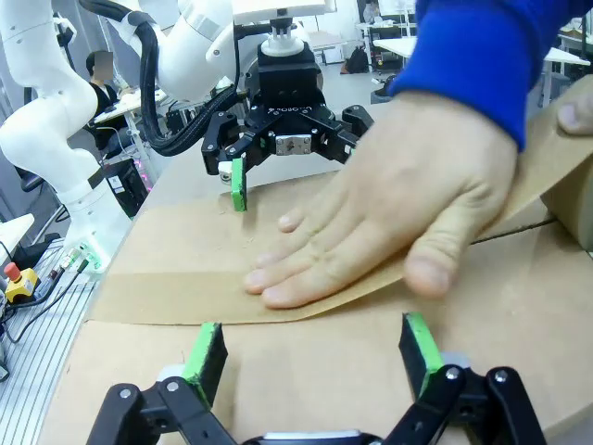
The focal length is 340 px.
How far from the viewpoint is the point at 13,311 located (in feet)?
1.950

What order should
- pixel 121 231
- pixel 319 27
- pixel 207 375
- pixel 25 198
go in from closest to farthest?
pixel 207 375 → pixel 121 231 → pixel 25 198 → pixel 319 27

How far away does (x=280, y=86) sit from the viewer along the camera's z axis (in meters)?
0.281

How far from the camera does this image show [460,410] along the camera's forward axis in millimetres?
89

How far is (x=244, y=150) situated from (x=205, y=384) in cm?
18.8

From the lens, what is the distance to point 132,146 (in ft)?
7.450

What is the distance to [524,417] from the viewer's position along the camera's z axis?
0.068 metres

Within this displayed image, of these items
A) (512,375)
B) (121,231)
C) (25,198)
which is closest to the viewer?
(512,375)

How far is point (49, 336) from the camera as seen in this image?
1.718 feet

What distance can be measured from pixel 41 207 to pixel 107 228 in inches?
117.76

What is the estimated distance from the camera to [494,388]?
0.271 ft

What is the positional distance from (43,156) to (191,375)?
606 mm

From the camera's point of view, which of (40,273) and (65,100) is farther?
(40,273)

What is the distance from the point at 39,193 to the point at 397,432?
12.210ft

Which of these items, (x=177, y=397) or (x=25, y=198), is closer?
(x=177, y=397)

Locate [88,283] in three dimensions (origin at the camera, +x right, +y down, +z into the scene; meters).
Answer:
(-0.461, 0.116, 0.633)

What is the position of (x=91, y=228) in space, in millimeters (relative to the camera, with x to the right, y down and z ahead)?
(-434, -4, 612)

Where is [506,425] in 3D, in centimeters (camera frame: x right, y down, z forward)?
(5.9, 5.5, 6.9)

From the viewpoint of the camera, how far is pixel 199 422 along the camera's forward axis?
8.4cm

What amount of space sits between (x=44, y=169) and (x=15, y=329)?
0.388m

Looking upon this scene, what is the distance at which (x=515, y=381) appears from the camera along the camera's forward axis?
8.3 centimetres

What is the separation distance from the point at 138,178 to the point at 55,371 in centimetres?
193.9

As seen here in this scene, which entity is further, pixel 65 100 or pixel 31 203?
pixel 31 203
